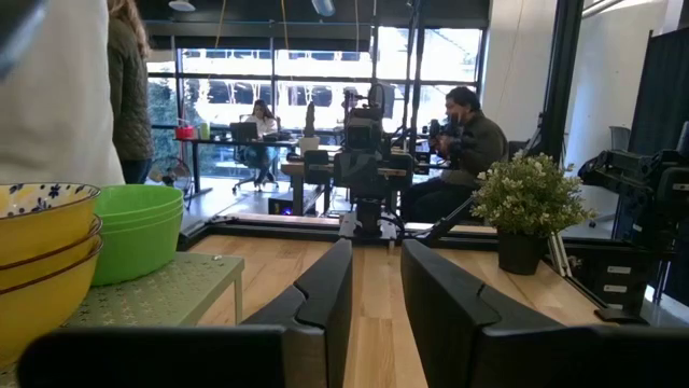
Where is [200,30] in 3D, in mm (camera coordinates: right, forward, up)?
(-1676, 3964, 1909)

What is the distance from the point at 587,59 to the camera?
3097 millimetres

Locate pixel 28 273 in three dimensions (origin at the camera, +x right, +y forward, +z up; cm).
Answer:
(-14.6, 15.8, -3.5)

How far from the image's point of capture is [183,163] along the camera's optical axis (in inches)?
167.59

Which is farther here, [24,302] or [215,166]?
[215,166]

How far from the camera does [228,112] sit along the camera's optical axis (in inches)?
161.49

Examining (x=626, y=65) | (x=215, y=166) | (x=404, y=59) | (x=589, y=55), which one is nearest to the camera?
(x=626, y=65)

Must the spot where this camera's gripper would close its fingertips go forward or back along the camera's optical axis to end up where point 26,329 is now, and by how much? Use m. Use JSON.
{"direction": "forward", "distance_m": 0.060}

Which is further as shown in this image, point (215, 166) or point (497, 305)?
point (215, 166)

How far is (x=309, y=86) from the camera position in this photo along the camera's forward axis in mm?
3951

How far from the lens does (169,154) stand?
4.256 meters

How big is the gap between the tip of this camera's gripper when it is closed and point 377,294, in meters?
0.459

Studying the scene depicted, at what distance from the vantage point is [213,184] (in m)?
4.332

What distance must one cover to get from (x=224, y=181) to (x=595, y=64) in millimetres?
4027

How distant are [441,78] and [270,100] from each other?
6.328 ft

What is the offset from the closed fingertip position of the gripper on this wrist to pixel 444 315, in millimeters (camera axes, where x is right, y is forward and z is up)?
(10, -37, -5)

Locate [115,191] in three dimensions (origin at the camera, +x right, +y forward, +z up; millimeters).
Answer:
(-228, 341, 6)

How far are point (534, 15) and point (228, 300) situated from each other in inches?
149.85

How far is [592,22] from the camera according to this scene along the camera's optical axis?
120.03 inches

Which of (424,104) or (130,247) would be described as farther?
(424,104)

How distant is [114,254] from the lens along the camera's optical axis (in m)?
0.270

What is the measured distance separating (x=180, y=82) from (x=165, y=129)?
0.598 meters

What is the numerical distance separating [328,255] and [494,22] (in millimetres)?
3941

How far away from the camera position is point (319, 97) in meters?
3.960

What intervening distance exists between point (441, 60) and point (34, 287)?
400.1cm

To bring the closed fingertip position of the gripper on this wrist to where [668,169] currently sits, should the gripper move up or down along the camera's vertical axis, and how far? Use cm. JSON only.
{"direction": "up", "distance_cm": 7.2}

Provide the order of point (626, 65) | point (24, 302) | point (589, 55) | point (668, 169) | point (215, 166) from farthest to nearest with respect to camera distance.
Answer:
point (215, 166) → point (589, 55) → point (626, 65) → point (668, 169) → point (24, 302)
